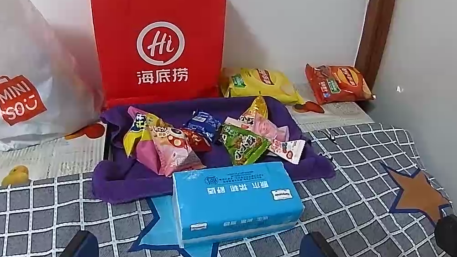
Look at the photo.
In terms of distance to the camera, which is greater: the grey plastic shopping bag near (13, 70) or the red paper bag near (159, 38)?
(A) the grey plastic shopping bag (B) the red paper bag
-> B
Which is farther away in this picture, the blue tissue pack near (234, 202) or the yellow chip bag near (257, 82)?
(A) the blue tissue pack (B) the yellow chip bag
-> B
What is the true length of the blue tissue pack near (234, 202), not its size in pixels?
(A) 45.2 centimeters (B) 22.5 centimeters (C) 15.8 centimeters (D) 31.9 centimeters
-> C
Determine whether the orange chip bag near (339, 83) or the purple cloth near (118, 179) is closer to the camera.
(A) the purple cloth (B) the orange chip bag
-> A
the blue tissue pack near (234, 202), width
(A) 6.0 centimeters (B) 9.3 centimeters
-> B
